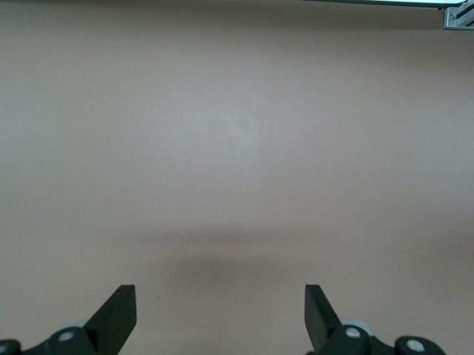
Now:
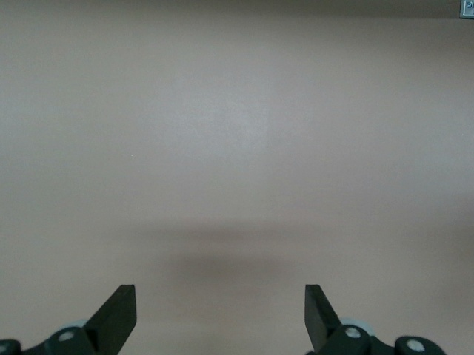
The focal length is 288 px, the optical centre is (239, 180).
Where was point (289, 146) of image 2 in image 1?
[282, 155]
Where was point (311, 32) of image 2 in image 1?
[300, 45]
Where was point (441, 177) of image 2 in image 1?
[430, 182]
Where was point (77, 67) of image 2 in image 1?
[74, 82]
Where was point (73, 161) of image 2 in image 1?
[71, 173]
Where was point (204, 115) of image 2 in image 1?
[197, 126]
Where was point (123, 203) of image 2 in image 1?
[120, 213]
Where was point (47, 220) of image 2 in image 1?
[46, 230]
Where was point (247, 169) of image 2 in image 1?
[241, 178]
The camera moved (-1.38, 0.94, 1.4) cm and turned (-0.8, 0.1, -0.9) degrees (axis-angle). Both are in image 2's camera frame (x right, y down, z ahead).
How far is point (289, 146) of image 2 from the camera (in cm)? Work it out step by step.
In image 1: (282, 155)
Lens distortion: small
With the camera's turn undone = (282, 155) rotated by (0.8, -0.1, 0.9) degrees = (282, 152)
Parallax in x = 282 - 289 = -7 px, too small to triangulate
Depth: about 57.5 cm
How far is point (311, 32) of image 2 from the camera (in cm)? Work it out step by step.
In image 1: (300, 45)
Lens distortion: small
With the camera's turn undone = (300, 45) rotated by (0.8, -0.1, 0.9) degrees = (302, 41)
Parallax in x = 302 - 311 = -9 px, too small to triangulate
Depth: about 56.0 cm
